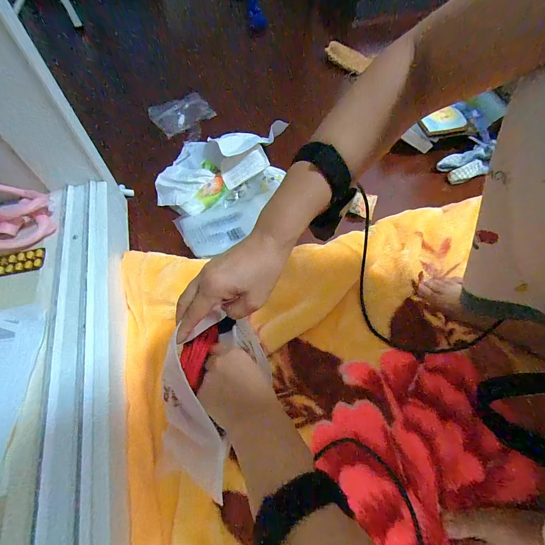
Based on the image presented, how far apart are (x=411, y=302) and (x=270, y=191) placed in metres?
0.357

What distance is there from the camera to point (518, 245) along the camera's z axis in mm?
301

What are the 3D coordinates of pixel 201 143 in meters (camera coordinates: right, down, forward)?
(-0.173, -0.312, 0.666)

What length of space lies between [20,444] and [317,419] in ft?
1.123

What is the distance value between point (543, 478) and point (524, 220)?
30.0 cm

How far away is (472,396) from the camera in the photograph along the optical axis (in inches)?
14.43

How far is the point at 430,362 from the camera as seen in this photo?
1.315 feet

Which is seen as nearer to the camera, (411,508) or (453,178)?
(411,508)

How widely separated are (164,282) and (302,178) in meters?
0.314

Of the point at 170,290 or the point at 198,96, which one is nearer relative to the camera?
the point at 170,290

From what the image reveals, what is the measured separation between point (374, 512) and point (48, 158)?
714mm

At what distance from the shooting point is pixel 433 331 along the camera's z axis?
17.25 inches

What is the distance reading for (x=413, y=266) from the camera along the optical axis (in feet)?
1.632

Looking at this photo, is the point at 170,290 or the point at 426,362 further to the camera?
the point at 170,290

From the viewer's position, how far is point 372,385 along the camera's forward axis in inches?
15.18

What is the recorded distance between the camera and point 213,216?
59.4 centimetres

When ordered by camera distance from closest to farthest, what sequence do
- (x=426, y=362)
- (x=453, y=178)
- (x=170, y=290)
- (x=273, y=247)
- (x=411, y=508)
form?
(x=273, y=247)
(x=411, y=508)
(x=426, y=362)
(x=170, y=290)
(x=453, y=178)

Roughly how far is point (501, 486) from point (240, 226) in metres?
0.544

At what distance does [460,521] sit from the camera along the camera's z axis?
12.30 inches

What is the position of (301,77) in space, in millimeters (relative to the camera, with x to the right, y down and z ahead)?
(50, -343, 491)

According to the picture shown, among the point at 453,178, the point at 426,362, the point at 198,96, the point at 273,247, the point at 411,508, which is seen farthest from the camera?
the point at 198,96

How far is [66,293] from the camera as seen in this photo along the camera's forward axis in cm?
39.7

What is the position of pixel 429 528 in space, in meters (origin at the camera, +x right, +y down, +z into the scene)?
(0.173, 0.284, 0.304)
